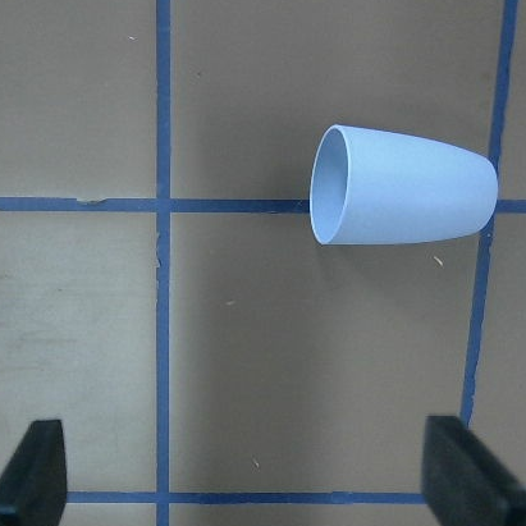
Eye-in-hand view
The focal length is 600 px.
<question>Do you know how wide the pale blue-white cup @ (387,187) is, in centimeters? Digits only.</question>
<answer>6.8</answer>
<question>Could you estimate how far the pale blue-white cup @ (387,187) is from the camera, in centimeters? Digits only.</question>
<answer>36.1</answer>
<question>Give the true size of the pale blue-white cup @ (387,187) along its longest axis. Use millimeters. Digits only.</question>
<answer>118</answer>
